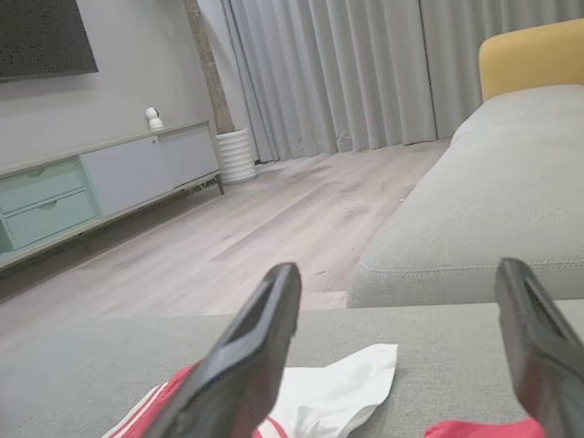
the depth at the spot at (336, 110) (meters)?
4.109m
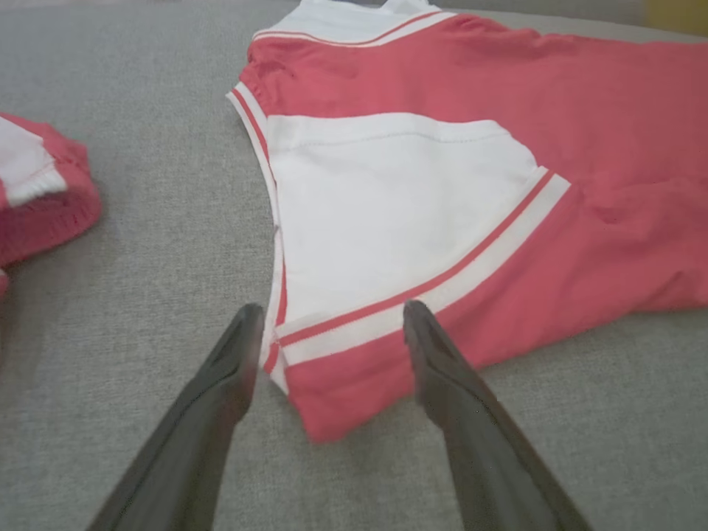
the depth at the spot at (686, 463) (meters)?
0.148m
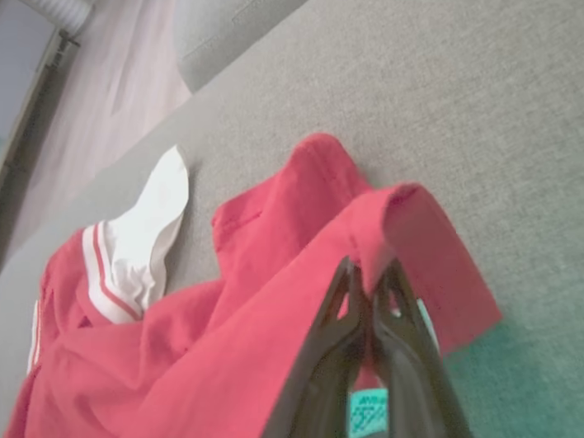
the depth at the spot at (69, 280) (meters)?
0.337m
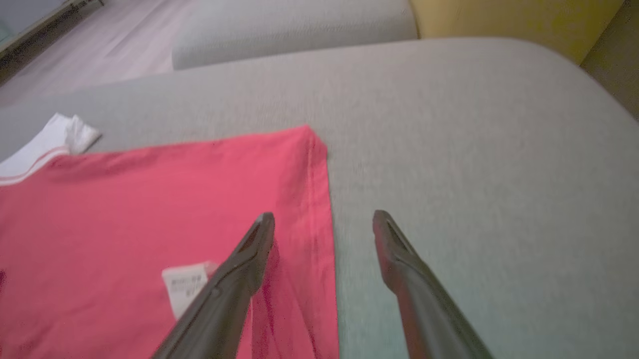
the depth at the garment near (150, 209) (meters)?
0.209m
